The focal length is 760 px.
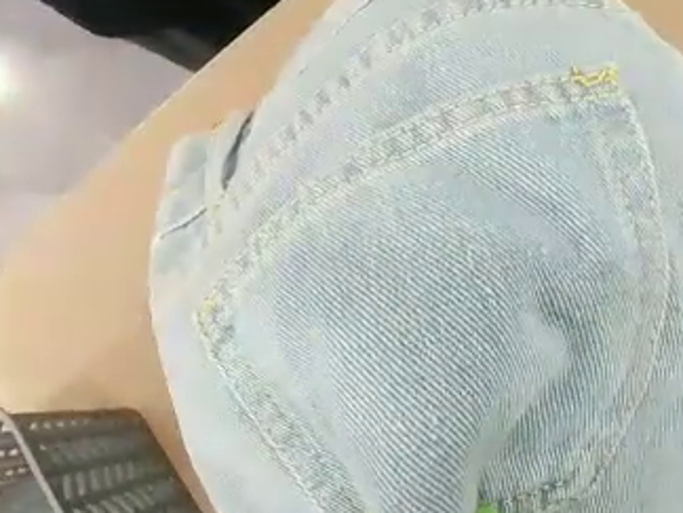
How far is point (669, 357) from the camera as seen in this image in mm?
139

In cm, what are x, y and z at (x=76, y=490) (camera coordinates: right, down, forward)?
(-13.2, 11.2, 34.8)

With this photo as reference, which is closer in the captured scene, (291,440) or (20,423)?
(291,440)

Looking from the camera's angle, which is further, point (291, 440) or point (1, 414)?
point (1, 414)

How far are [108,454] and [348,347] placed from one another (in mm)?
313

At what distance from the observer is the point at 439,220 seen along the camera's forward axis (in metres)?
0.124

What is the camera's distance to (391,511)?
4.71 inches

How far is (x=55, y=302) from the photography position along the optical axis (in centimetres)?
48.2

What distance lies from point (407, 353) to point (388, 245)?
0.018 m

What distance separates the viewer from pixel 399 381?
0.399 ft

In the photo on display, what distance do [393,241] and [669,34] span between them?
1.090ft

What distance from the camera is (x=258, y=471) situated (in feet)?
0.466

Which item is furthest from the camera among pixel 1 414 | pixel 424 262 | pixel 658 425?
pixel 1 414

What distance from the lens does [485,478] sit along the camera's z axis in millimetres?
132

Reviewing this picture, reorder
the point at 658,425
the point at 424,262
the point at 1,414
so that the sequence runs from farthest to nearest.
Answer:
the point at 1,414, the point at 658,425, the point at 424,262

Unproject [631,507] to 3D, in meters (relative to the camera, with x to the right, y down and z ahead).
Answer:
(0.062, 0.053, 0.148)

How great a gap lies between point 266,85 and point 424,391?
354mm

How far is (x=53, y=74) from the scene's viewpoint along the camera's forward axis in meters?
1.545

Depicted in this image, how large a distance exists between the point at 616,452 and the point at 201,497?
34.7 centimetres

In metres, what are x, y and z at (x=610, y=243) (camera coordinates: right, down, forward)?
(0.047, -0.003, 0.128)

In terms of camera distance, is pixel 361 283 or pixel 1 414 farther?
pixel 1 414

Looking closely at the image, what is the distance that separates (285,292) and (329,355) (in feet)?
0.043

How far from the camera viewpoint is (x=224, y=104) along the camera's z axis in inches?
17.92
